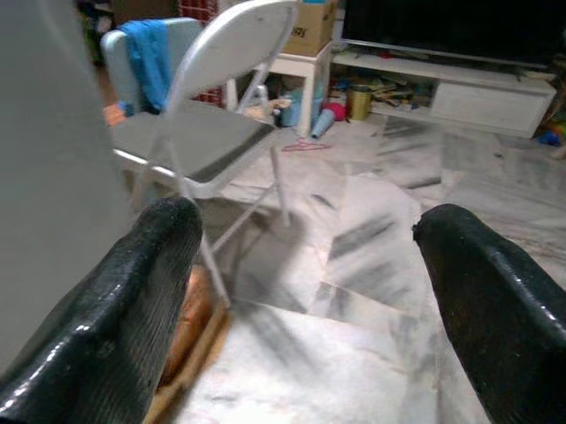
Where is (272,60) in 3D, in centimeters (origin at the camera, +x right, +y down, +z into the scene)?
(-2.3, -40.7, 97.7)

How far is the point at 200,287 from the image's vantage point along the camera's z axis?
2.865 ft

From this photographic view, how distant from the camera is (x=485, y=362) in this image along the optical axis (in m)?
0.071

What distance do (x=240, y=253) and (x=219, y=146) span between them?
41.4 centimetres

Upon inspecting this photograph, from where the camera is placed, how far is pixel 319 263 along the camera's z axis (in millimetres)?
1183

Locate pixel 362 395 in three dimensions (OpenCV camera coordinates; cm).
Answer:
(19.7, 45.8, 85.2)

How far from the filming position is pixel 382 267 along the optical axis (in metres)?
1.190

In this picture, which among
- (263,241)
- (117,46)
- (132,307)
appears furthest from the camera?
(263,241)

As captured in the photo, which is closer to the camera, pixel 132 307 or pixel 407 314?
pixel 132 307

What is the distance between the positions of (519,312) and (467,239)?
2.0cm

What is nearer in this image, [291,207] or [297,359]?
[297,359]

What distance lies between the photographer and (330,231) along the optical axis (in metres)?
1.318

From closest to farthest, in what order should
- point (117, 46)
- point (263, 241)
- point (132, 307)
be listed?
point (132, 307) → point (117, 46) → point (263, 241)

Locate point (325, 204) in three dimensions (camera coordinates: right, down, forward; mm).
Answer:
(179, -11, 1451)

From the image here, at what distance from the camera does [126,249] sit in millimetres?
71

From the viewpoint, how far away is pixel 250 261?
46.14 inches

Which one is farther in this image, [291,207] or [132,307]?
[291,207]

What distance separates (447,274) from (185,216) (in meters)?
0.067

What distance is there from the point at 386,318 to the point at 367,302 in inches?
2.79

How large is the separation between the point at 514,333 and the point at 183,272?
7.2 centimetres

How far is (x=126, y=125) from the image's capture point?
98.5 centimetres

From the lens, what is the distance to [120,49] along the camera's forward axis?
90.2cm

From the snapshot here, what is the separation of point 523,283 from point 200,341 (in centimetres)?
91.5
